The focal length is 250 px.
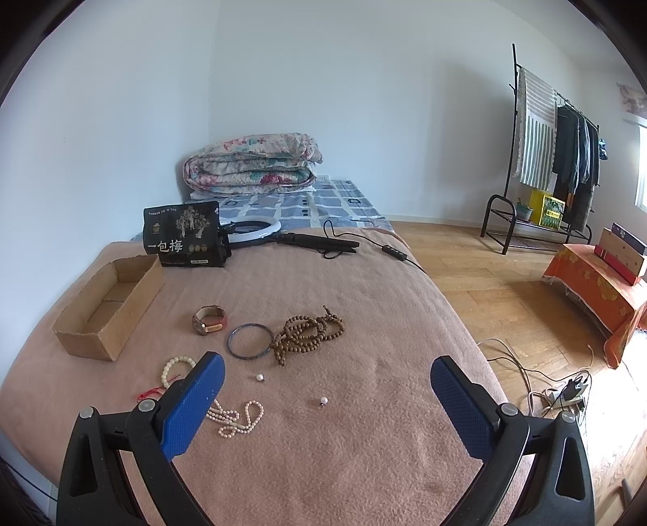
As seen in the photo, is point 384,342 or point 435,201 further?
point 435,201

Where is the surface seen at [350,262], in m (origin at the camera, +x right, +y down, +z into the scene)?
(0.058, -0.043, 0.573)

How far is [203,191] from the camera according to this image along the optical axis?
1.176 meters

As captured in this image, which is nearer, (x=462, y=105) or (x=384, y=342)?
(x=384, y=342)

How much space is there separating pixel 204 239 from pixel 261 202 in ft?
2.020

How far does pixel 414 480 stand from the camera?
184mm

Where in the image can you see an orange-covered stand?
(595, 283)

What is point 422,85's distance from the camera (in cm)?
129.9

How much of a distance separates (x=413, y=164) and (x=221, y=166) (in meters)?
1.343

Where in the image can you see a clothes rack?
(513, 121)

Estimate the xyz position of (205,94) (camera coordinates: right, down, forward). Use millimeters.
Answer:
(-820, -1278, 1203)

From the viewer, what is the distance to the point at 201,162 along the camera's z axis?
1.086 metres

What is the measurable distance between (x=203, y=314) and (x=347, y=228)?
51.0cm

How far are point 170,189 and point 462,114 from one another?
208.3cm

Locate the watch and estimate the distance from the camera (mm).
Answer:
(209, 320), 387 mm

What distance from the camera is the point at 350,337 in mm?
369

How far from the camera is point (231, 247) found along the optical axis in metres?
0.617

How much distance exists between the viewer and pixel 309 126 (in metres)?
1.472

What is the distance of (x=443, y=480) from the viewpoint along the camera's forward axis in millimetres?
178

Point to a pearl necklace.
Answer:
(239, 419)

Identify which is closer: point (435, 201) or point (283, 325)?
point (283, 325)
